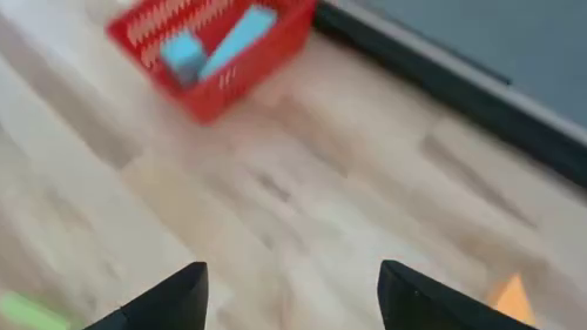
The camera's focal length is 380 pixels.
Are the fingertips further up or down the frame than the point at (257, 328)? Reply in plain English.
The fingertips are further up in the frame.
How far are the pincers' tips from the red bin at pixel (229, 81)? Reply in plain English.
From the end effector fingertips to the red bin it is 234 mm.
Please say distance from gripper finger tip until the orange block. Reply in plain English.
The Euclidean distance from the gripper fingertips to the orange block is 183 mm.
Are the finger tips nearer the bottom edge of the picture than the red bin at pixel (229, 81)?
Yes.
